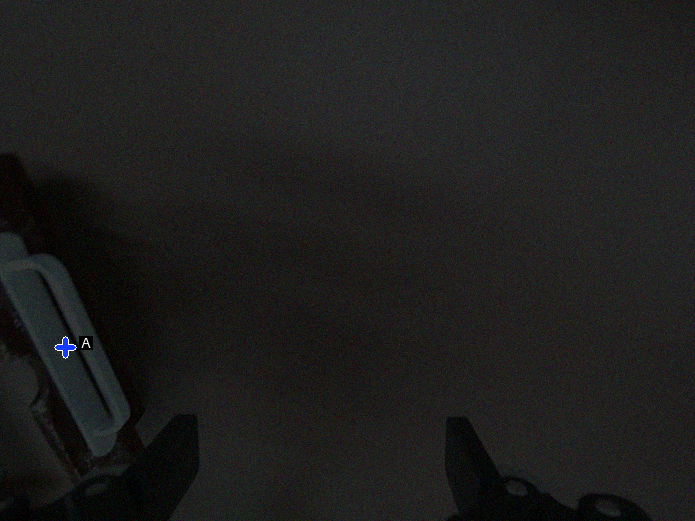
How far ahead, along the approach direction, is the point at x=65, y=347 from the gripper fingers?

19.9 cm

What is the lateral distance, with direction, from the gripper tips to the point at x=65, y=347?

left by 23.6 cm

